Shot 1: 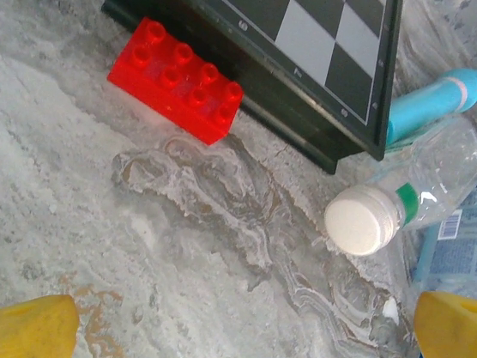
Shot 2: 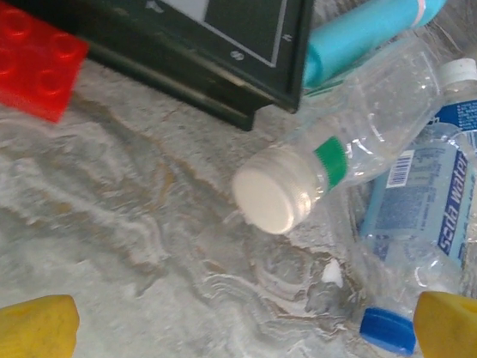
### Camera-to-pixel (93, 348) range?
approx. 14.0 centimetres

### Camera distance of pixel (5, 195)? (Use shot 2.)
approx. 13.0 centimetres

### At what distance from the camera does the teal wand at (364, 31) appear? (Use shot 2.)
approx. 23.0 centimetres

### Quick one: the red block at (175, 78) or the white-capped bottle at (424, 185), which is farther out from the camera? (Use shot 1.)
the white-capped bottle

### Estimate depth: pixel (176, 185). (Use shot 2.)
approx. 17.2 centimetres

